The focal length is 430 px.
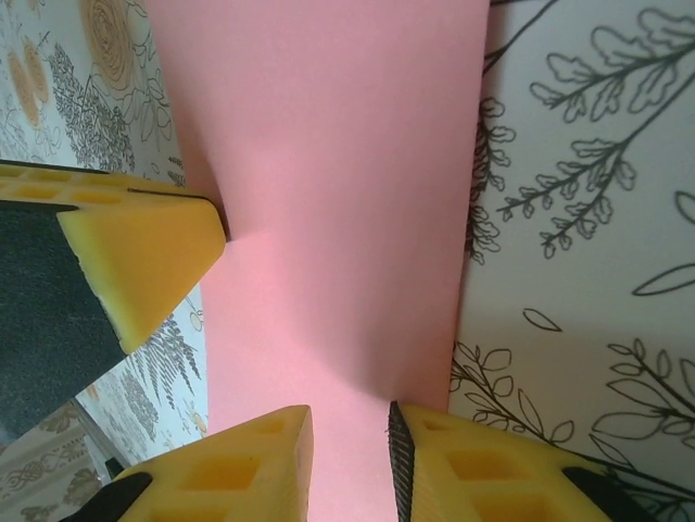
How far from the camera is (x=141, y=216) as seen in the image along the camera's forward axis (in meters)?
0.095

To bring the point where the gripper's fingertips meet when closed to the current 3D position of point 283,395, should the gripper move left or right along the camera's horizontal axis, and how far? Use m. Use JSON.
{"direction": "left", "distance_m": 0.021}

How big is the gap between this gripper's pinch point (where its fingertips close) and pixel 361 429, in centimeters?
1.2

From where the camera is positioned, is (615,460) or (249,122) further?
(249,122)

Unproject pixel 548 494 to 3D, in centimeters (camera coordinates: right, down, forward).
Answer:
(2.7, 3.2, 5.7)

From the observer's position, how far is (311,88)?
80 millimetres

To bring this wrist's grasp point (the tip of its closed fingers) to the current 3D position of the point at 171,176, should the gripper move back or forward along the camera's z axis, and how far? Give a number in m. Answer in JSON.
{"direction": "forward", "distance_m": 0.043}

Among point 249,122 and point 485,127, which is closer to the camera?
point 485,127

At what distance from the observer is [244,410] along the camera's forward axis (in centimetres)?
15.2

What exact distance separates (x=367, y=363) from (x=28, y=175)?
0.319 ft

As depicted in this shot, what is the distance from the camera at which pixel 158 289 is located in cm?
10.0

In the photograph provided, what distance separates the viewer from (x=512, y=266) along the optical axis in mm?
63

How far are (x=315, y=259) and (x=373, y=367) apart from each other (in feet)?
0.088

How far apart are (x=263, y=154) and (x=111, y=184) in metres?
0.047

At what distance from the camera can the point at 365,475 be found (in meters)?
0.110

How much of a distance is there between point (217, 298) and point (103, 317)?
4.8cm

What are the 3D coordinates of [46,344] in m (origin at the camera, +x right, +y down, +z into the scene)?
(-0.065, 0.018, 0.089)

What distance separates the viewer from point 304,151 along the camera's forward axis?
87 millimetres

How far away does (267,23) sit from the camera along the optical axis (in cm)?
8.3

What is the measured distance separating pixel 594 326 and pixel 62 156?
25.8 centimetres

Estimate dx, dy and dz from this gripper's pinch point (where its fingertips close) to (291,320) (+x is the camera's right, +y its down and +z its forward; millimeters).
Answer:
(-16, -20, 17)

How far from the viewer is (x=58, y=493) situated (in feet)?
2.125

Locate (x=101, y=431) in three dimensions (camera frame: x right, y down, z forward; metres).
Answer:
(-0.297, 0.203, 0.499)

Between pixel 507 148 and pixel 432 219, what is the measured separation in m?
0.017

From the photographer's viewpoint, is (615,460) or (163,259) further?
(163,259)
